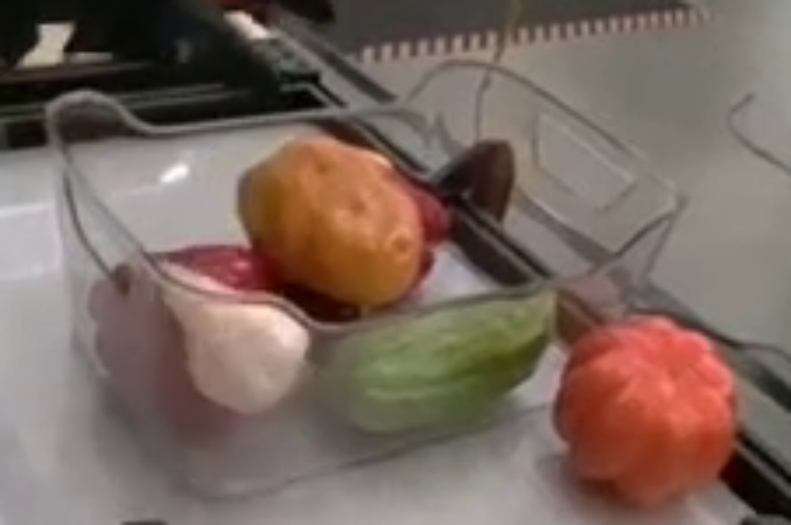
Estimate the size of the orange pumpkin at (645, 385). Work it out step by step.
Physical size ≈ 8.1 cm
Edges: (645, 320), (645, 505)
Size in pixels = 505 - 320 = 185 px
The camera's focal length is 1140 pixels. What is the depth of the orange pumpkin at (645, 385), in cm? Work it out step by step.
Distance from the camera = focal length × physical size / size in pixels = 1140 × 8.1 / 185 = 49.9 cm
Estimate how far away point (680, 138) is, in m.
3.281
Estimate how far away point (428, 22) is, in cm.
374.4
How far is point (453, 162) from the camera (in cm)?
67.9
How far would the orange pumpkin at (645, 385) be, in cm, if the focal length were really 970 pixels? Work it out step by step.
Distance from the camera = focal length × physical size / size in pixels = 970 × 8.1 / 185 = 42.5 cm
